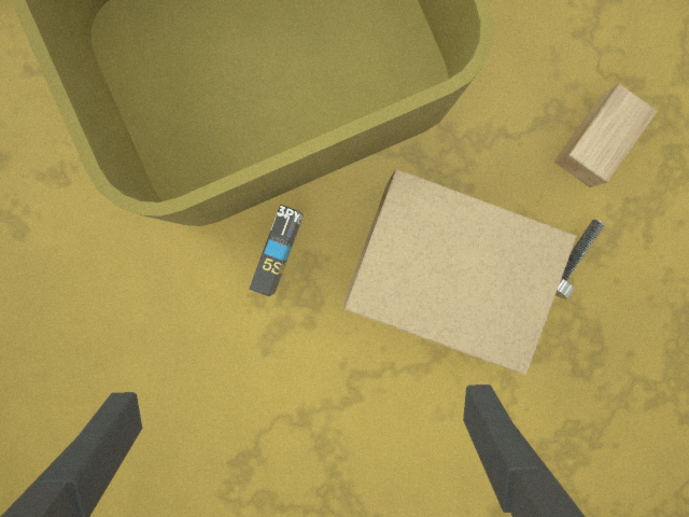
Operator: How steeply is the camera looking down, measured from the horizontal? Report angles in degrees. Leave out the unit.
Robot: 89
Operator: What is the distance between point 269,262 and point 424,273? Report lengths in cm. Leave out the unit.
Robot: 8.9
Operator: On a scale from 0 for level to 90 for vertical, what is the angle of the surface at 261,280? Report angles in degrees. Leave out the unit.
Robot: 0
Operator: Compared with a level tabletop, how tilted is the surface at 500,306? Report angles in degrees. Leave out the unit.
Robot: 0
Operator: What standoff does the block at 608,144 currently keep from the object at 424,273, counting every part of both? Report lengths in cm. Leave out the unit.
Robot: 4.5
